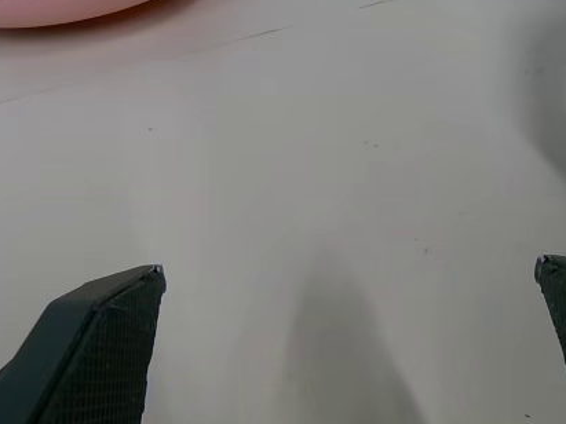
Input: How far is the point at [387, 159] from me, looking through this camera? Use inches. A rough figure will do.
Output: ~8 inches.
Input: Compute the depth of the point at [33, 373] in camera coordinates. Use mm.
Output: ~62 millimeters.
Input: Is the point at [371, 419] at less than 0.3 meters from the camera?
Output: Yep.
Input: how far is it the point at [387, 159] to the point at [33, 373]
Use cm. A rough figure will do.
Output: ~17 centimeters.
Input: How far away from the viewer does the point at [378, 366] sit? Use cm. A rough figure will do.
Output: ~14 centimeters.
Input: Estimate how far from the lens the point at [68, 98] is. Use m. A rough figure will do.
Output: ~0.26 meters.
